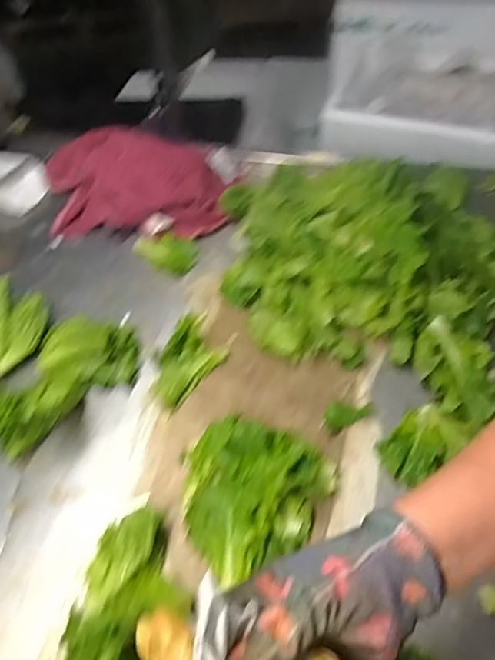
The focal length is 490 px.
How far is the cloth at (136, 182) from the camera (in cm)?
70.7
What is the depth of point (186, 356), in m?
0.539
